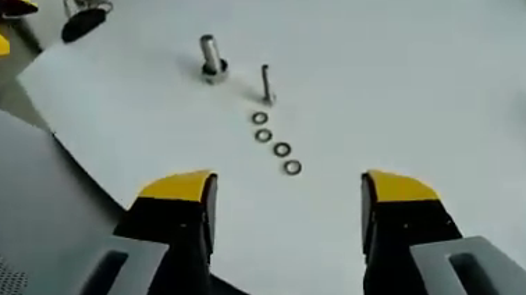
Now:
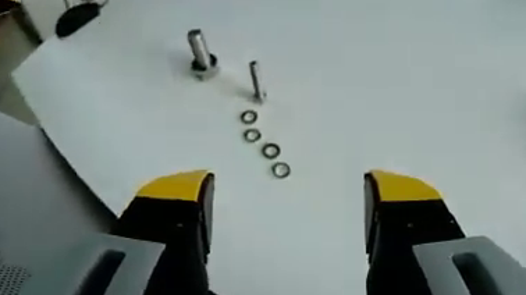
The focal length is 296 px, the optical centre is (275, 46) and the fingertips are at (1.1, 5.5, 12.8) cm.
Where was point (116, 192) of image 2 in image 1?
[128, 191]
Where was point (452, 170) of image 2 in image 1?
[451, 166]
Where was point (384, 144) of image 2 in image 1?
[387, 142]
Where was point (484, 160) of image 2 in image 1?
[481, 156]
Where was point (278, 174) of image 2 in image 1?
[289, 171]
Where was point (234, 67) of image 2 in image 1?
[243, 70]
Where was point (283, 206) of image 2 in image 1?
[292, 202]
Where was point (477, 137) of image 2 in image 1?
[474, 134]
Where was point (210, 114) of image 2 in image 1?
[220, 116]
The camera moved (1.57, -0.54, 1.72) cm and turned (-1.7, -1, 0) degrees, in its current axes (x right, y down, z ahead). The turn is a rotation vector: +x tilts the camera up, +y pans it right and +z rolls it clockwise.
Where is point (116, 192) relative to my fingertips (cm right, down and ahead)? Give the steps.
Same point in image 1: (128, 191)
Lens distortion: too large to triangulate
Depth ≈ 25.3 cm
Right of the camera ≈ -17.0 cm
Down from the camera ≈ 15.6 cm
From the fingertips = (right, down, depth) - fingertips = (-17.0, 15.6, 25.3) - (1.1, 5.5, 12.8) = (-18.1, 10.1, 12.5) cm
Is that point where the fingertips would close? no
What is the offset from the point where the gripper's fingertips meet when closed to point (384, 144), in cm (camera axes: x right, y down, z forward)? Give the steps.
Same point in image 1: (387, 142)
Lens distortion: large, but it has little effect on this depth
Corrected for the turn = (387, 142) rotated by (1.7, 1, 0) degrees = (392, 133)
Parallax in y = 133 - 144 = -11 px
Pixels from centre = 133 - 46 = 87 px
Depth = (focal length · move down - pixels from centre · move ahead) / parallax = (296 · (-0.54) - 87 · 1.72) / (-11) = (-159.84 - 149.64) / (-11) = -309.48 / (-11) = 28.1 cm
Right of the camera ≈ 11.4 cm
Down from the camera ≈ 10.2 cm
From the fingertips = (right, down, depth) - fingertips = (11.4, 10.2, 28.1) - (1.1, 5.5, 12.8) = (10.3, 4.7, 15.3) cm
Is that point where the fingertips would close? no
